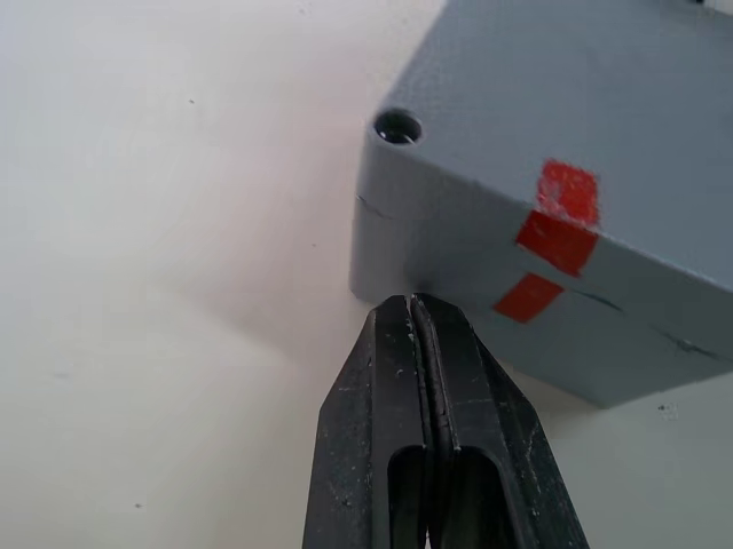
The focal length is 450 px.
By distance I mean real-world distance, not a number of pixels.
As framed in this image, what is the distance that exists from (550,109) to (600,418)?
3.05 inches

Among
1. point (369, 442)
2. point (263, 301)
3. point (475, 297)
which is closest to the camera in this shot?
point (369, 442)

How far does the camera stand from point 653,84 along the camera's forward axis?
8.0cm

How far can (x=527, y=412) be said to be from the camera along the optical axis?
66mm

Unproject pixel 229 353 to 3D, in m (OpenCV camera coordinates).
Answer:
(-0.033, 0.020, 0.109)

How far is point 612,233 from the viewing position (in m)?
0.063

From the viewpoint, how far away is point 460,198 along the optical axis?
0.223 feet

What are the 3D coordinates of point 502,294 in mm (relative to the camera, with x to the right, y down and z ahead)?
(25, 4, 83)

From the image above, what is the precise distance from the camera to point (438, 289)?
0.090 meters

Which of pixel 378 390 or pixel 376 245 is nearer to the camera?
pixel 378 390

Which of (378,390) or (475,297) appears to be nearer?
(378,390)

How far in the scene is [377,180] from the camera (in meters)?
0.072

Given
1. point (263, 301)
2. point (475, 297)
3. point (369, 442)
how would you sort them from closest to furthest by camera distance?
point (369, 442) < point (475, 297) < point (263, 301)

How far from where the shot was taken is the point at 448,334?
0.252 feet

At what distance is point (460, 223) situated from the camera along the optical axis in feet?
0.236

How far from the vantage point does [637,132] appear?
0.242ft

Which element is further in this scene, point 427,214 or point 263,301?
point 263,301

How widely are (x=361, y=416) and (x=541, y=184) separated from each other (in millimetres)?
42

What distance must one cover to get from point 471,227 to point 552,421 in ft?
0.207

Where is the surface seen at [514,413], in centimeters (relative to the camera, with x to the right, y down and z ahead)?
(2.1, 2.0, 6.4)

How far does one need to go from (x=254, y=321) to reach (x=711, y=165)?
0.098 metres

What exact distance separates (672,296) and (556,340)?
0.026m
